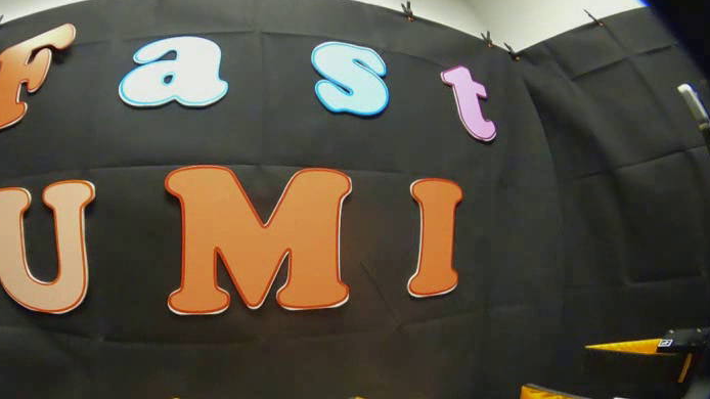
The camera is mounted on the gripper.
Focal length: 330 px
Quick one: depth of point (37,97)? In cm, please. approximately 46.3 cm
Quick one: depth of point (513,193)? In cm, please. approximately 98.5 cm
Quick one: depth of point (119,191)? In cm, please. approximately 52.7 cm
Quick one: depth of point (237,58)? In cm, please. approximately 67.4 cm
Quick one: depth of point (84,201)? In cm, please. approximately 49.1 cm
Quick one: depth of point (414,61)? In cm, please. approximately 88.4 cm
